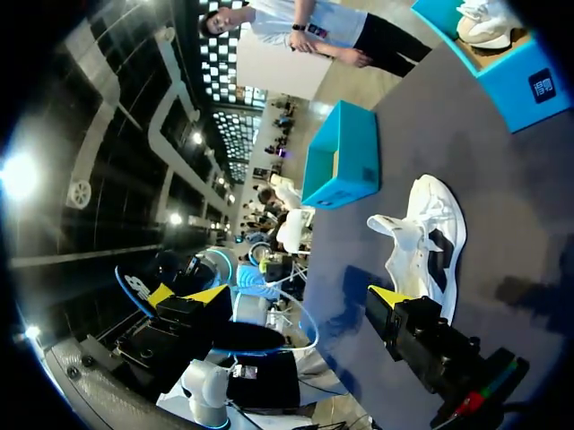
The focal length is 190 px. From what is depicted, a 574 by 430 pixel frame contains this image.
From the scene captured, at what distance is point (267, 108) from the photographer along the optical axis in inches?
240.67

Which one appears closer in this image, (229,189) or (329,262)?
(329,262)

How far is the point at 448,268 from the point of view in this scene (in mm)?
223

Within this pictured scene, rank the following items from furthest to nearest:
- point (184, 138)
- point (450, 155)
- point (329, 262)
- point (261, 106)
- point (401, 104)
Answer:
point (261, 106), point (184, 138), point (329, 262), point (401, 104), point (450, 155)

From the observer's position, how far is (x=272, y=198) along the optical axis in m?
2.349

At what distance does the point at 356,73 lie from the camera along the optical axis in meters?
2.420

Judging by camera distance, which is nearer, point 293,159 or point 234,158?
point 293,159

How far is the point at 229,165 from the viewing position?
725.1 cm

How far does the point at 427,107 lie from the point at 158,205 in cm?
669.9

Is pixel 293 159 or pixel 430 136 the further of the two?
pixel 293 159

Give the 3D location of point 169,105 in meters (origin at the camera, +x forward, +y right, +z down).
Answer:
(3.899, -3.917, -3.481)

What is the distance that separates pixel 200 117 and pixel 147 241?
4.902 meters

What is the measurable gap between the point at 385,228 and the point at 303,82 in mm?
6102

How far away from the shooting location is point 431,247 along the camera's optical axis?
0.762 ft

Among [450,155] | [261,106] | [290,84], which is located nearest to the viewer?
[450,155]

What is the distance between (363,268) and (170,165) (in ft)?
21.777

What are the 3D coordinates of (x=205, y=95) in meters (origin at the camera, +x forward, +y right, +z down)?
(5.341, -3.546, -4.731)

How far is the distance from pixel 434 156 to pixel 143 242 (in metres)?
6.598

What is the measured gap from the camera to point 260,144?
664.4 cm

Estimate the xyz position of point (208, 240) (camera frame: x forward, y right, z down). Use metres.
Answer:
(6.869, -3.618, 0.805)

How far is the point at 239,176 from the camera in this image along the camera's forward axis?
7.324 m

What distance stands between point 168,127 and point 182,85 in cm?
151.3

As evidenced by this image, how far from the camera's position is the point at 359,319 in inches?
19.07
